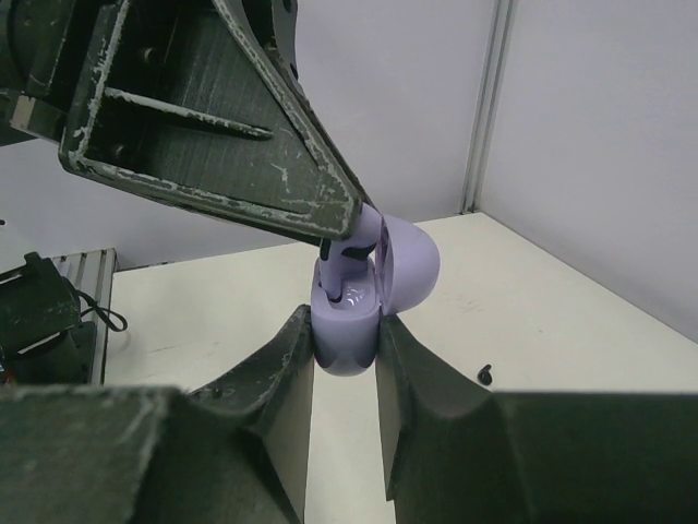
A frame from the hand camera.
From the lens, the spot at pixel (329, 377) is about 47.9 centimetres away.
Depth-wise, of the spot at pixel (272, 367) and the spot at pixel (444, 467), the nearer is the spot at pixel (444, 467).
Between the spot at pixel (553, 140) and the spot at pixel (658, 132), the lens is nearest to the spot at pixel (658, 132).
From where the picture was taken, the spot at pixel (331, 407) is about 44.1 centimetres away.
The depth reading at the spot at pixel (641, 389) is 47.4 centimetres.
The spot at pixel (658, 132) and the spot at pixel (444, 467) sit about 68.4 centimetres from each other.
